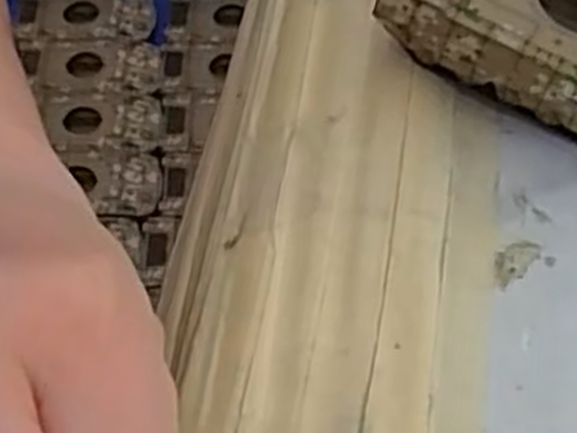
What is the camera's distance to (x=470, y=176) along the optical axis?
0.224m

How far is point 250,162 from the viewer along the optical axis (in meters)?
0.228

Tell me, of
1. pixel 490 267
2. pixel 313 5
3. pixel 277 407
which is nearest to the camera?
pixel 277 407

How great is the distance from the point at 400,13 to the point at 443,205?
0.157 feet

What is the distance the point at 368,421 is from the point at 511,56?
0.308 ft

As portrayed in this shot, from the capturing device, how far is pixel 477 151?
0.231 metres

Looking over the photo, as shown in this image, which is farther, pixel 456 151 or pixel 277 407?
pixel 456 151

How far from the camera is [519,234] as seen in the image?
21.5 cm

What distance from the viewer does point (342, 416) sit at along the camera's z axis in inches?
7.06

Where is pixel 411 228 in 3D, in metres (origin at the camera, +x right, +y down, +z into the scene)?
(0.029, 0.003, 0.208)

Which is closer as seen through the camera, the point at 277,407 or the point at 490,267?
the point at 277,407

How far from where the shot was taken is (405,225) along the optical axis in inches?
8.19

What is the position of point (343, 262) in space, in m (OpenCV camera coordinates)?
(0.013, 0.011, 0.202)

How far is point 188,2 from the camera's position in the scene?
674mm

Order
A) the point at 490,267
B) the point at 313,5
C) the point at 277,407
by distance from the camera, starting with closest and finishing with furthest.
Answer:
the point at 277,407 → the point at 490,267 → the point at 313,5

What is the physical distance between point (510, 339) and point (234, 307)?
0.062 meters

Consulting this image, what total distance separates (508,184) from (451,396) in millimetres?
63

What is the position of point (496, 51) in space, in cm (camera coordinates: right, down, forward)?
(4.9, -3.8, 21.6)

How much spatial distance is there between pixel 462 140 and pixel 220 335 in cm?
8.3

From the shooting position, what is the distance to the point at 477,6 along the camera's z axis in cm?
21.8

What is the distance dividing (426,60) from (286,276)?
0.238ft

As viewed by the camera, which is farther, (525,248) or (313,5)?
(313,5)

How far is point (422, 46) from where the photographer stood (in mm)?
229
